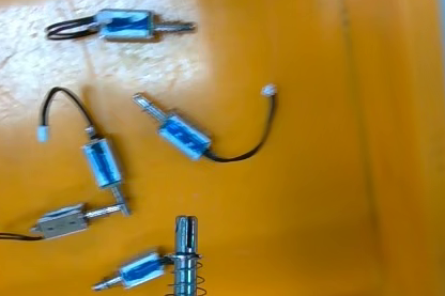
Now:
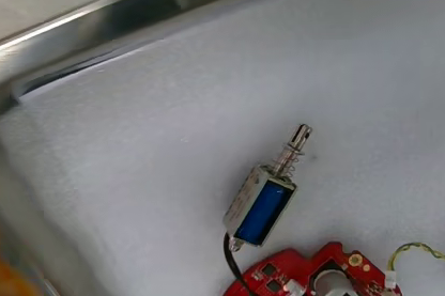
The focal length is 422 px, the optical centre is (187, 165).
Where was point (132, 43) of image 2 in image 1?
out of view
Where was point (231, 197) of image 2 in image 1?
out of view
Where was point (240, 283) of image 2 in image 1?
out of view
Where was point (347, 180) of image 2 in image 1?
out of view
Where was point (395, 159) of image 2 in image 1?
out of view
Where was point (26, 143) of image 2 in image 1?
out of view
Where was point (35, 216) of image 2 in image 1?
out of view
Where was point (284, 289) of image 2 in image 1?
out of view
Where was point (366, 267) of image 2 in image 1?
out of view
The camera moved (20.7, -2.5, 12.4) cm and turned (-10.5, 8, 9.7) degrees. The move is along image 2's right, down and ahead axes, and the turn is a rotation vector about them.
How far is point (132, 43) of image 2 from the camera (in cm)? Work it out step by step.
Same point in image 1: out of view, so can't triangulate
Depth ≈ 14.8 cm
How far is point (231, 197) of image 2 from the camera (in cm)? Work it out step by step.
Same point in image 1: out of view, so can't triangulate
Depth ≈ 17.8 cm
